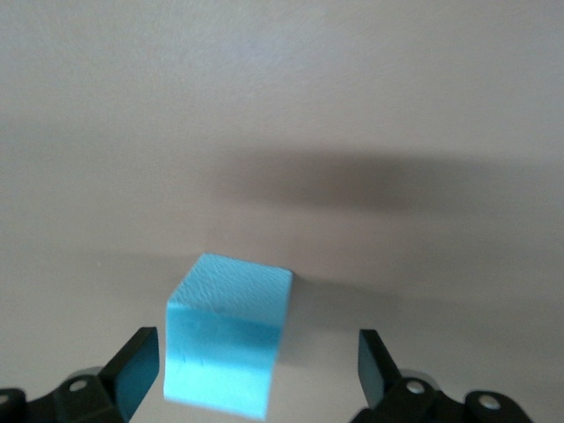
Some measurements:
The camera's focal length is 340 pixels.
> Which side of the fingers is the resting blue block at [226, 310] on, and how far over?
Left by 0.020 m.
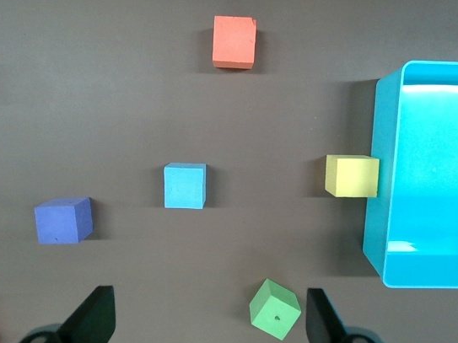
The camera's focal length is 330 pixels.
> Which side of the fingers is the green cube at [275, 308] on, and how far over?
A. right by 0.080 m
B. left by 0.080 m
A
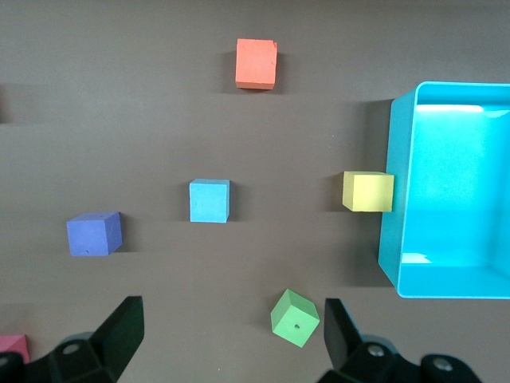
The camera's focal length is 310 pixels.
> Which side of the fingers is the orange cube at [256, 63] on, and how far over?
Right by 0.013 m.
